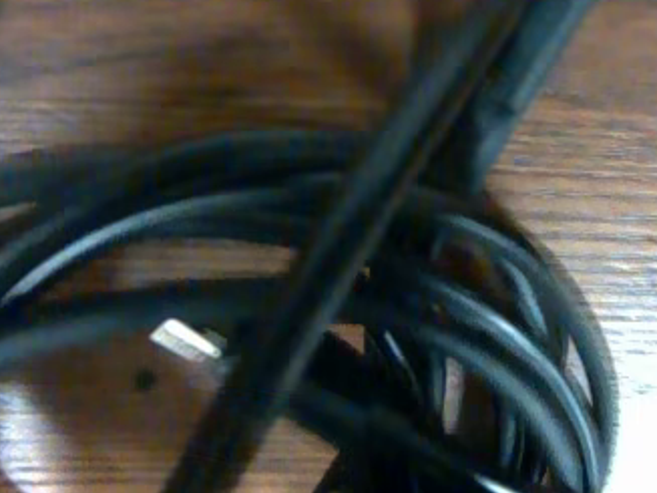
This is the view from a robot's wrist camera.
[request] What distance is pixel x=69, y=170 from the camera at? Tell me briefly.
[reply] Around 84 mm.
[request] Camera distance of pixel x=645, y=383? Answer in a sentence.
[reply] It's about 92 mm away.
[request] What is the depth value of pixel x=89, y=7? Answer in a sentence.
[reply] It's about 81 mm away.
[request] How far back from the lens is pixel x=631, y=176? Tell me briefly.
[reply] Roughly 83 mm from the viewpoint.
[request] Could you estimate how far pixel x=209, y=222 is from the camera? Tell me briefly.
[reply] Roughly 82 mm.
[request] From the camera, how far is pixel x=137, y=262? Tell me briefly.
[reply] Somewhere near 91 mm.
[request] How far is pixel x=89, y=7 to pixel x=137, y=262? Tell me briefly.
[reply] Estimated: 32 mm.
